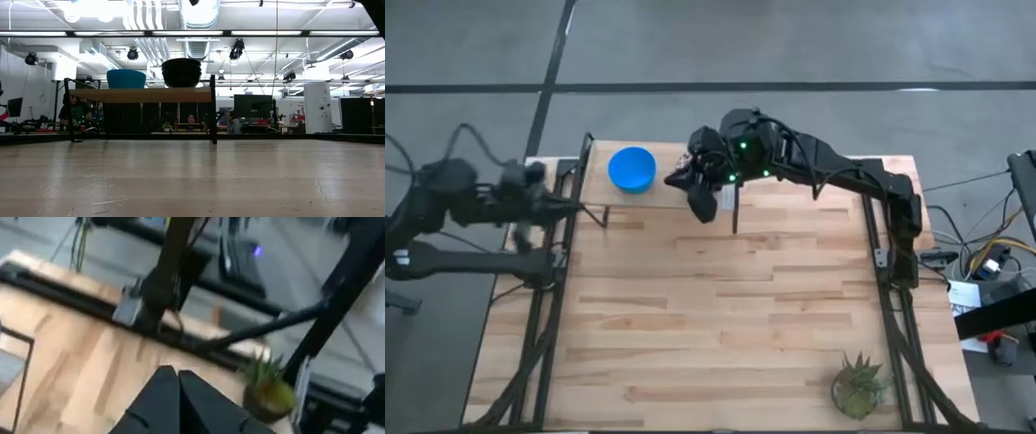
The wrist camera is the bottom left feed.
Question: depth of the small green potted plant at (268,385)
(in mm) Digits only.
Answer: 979

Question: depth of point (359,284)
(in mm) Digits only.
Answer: 869

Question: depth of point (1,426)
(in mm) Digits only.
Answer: 627

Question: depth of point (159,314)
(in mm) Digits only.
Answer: 1241

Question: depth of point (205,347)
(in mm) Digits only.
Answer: 1183

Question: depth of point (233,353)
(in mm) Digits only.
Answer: 1246

